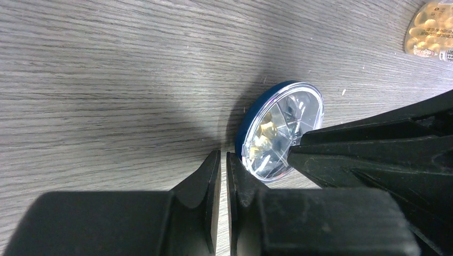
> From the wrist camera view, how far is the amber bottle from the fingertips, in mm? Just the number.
233
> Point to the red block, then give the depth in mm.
Not visible.
